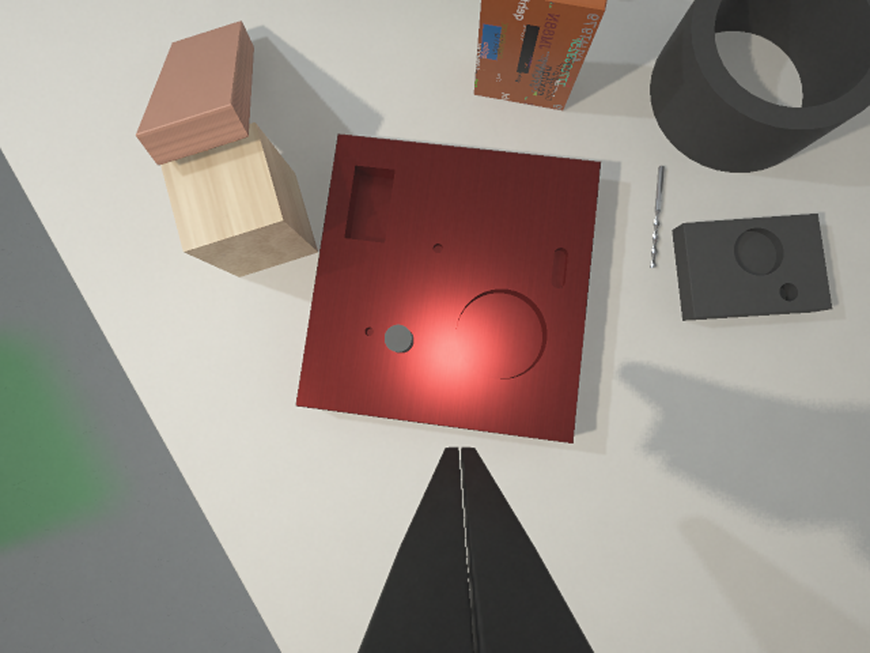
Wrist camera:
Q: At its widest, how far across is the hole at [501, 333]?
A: ~2 in
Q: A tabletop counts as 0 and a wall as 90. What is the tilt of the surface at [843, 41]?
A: ~90 degrees
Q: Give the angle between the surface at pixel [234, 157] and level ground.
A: ~0 degrees
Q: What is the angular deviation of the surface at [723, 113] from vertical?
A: ~0 degrees
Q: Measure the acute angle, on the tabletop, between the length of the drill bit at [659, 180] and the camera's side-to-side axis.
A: ~83 degrees
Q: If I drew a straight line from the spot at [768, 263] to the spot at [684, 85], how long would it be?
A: ~4 in
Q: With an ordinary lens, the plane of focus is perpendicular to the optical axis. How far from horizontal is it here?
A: ~6 degrees
